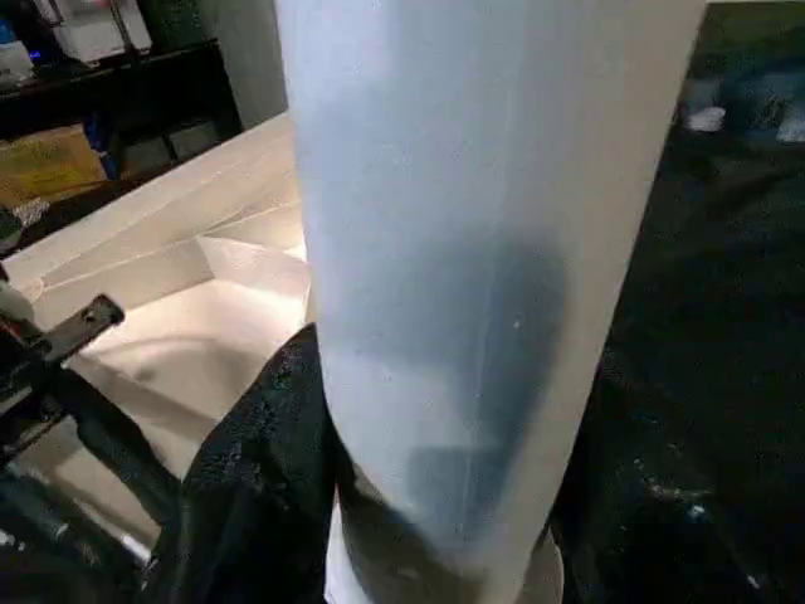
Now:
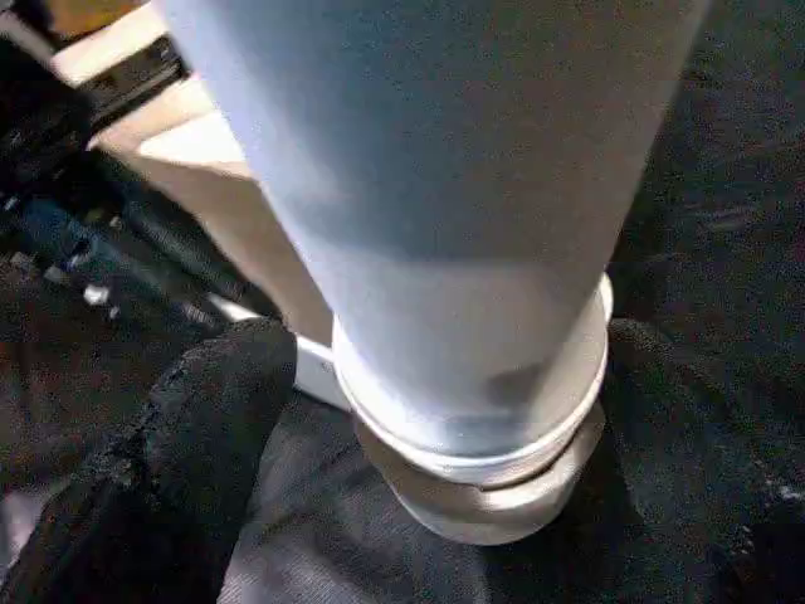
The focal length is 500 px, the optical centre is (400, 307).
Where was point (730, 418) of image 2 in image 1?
on the gripper
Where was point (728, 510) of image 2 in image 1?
on the gripper
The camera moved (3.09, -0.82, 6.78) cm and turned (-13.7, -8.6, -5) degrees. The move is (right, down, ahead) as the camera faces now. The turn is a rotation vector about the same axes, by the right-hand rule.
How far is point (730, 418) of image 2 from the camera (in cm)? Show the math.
In image 1: it moves with the camera, so can't triangulate
Depth ≈ 6.5 cm
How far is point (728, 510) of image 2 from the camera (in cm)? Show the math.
In image 1: it moves with the camera, so can't triangulate
Depth ≈ 6.0 cm
